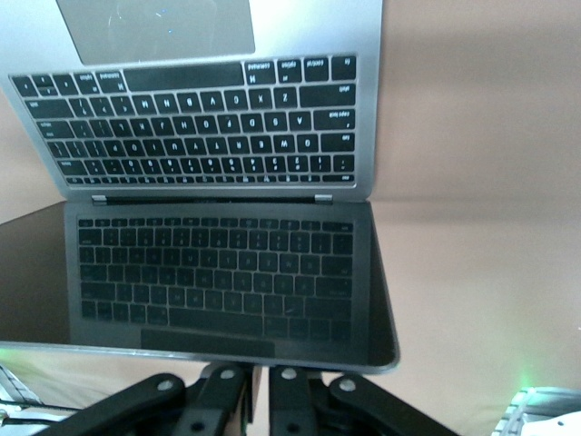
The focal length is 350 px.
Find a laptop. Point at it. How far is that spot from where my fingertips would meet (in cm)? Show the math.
Where the fingertips would meet: at (269, 347), depth ≈ 16.4 cm
Laptop: at (201, 131), depth ≈ 28.3 cm
Ahead = object depth − fingertip depth = 28.3 − 16.4 = 11.9 cm
Right of the fingertips ≈ -6.3 cm
Down from the fingertips ≈ -13.1 cm
Distance = √(ahead² + right² + down²) = √(11.9² + (-6.3)² + (-13.1)²) = 18.8 cm
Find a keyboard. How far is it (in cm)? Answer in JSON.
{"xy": [270, 120], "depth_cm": 27.1}
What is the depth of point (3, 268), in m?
0.20
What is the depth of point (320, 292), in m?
0.19
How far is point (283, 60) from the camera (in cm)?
24.4
